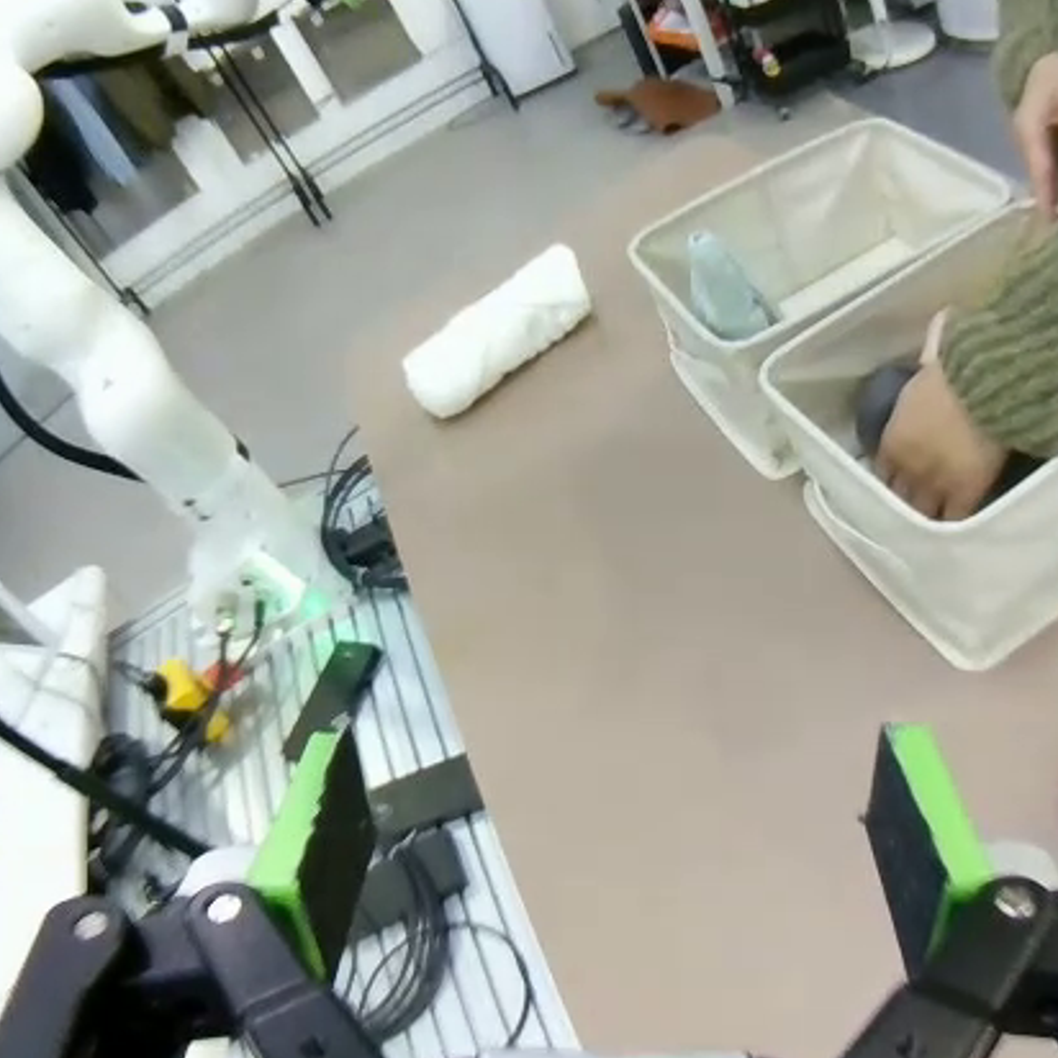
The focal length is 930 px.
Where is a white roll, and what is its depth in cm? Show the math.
Location: (543, 301)
Edge pixels: (413, 397), (578, 274)
Span in pixels = sqrt((578 - 413)^2 + (397 - 274)^2) = 206 px
True span: about 21.3 cm
Distance = focal length * true span / span in pixels = 930 * 21.3 / 206 = 96.2 cm
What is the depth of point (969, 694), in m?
0.559
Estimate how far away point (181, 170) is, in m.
3.976
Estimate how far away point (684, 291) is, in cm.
84.8
